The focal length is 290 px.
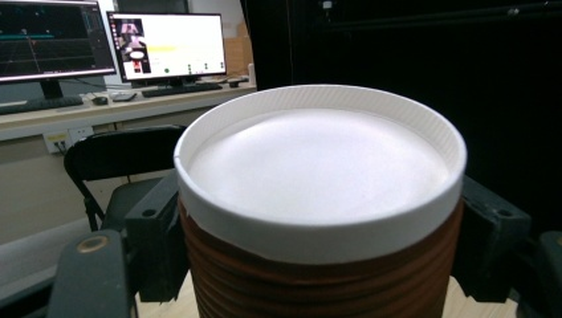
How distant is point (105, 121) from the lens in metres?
1.29

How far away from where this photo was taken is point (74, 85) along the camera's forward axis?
1598 millimetres

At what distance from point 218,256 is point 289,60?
1.43 meters

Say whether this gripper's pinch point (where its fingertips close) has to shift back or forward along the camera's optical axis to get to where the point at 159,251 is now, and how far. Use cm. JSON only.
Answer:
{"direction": "back", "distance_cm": 4.0}

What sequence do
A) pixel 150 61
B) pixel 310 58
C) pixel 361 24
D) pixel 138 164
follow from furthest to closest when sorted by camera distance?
1. pixel 150 61
2. pixel 310 58
3. pixel 361 24
4. pixel 138 164

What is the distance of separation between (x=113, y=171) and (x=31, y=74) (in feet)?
3.19

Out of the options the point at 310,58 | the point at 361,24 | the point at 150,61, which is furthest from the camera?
the point at 150,61

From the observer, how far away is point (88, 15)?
1497 mm

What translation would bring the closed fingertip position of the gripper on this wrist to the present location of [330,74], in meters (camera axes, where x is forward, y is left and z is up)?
(1.239, -0.229, 0.401)

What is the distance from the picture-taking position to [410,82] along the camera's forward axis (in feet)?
3.51

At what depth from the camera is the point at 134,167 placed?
0.94m

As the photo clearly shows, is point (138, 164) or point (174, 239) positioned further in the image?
point (138, 164)

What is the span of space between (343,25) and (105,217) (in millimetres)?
1218

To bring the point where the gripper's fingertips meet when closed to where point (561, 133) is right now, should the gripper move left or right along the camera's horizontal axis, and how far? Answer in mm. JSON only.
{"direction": "right", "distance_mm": 759}

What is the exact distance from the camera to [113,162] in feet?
2.96

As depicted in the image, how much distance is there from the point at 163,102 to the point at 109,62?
0.48 metres

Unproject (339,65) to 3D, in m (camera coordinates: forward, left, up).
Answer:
(1.303, -0.273, 0.422)

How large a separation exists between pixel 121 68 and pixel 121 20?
25.6 cm

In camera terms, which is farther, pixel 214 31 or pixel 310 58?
pixel 214 31

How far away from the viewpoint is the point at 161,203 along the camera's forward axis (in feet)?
0.25

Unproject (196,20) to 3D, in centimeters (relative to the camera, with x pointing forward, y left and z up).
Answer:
(170.9, 49.7, 82.6)

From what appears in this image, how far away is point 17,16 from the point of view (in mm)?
1348

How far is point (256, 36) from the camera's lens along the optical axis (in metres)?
1.35

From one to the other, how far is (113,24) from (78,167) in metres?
1.07

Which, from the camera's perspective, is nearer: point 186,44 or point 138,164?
point 138,164

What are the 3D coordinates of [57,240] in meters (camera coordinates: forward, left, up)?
(1.298, 1.014, -0.375)

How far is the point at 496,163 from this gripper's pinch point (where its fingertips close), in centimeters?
104.7
